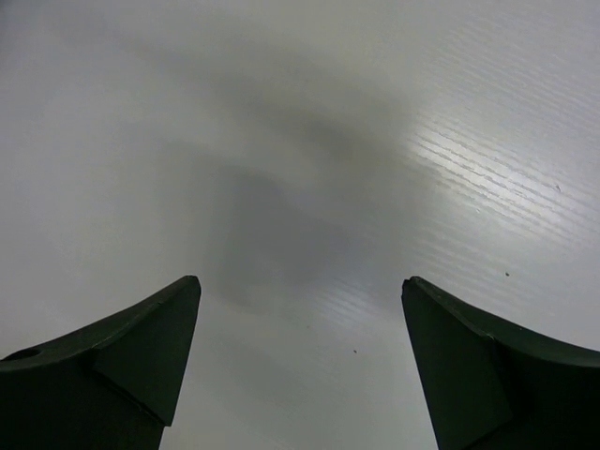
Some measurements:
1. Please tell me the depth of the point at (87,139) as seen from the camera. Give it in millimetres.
From the viewpoint of this photo, the point at (87,139) is 245 millimetres away.
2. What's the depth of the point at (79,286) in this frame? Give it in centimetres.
Along the camera's viewing axis, the point at (79,286) is 27.4 centimetres out.
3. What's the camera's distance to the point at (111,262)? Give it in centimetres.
Measured from the camera, the point at (111,262) is 26.3 centimetres away.
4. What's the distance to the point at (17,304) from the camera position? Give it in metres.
Relative to the camera, the point at (17,304) sits at a depth of 0.290 metres.
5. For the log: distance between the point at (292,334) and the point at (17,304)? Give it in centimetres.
The point at (292,334) and the point at (17,304) are 22.6 centimetres apart.
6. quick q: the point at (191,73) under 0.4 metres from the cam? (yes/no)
yes
